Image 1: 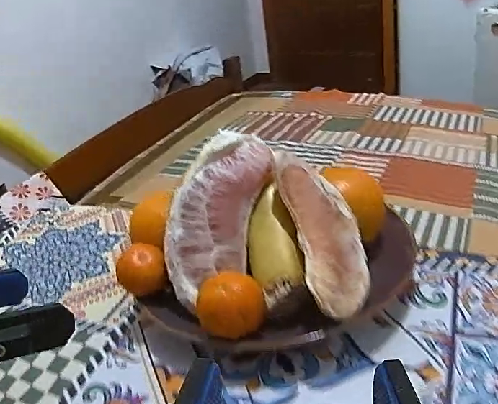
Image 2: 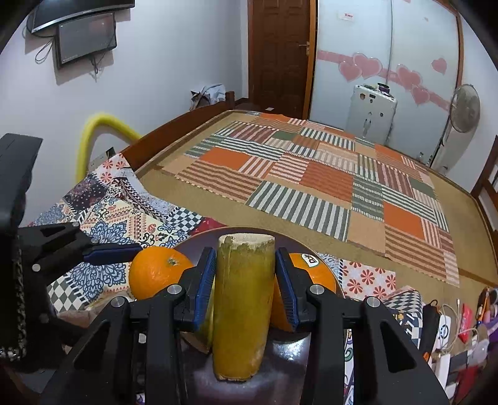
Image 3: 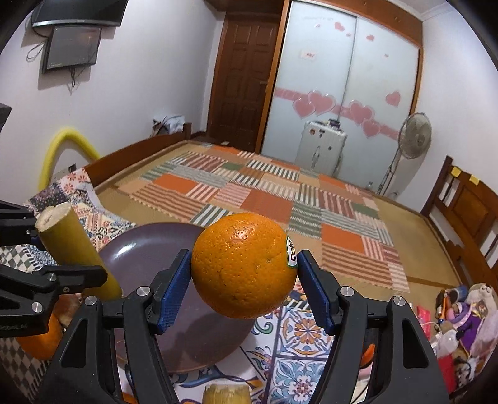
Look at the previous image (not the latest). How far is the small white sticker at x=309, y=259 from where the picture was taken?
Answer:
~14.0 cm
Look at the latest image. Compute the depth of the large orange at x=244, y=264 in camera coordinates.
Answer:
~9.3 cm
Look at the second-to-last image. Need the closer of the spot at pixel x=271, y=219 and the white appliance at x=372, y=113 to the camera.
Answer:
The spot at pixel x=271, y=219
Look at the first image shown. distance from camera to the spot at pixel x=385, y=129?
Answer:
~105.4 cm
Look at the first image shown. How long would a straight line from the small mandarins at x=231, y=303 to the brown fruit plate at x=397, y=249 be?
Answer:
~12.7 cm
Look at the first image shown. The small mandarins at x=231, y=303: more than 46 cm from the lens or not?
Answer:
Nope
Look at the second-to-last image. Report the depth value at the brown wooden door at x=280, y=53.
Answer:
~180.9 cm
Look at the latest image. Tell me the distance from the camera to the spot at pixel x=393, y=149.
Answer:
~150.2 cm
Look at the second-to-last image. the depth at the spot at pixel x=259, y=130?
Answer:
~90.8 cm
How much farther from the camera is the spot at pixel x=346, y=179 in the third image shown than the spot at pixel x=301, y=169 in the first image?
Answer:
159.1 cm
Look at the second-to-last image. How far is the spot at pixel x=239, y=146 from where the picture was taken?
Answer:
~78.9 cm
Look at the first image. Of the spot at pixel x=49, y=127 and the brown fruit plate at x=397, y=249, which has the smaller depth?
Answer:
The brown fruit plate at x=397, y=249
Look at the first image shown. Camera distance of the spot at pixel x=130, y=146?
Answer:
~106.7 cm
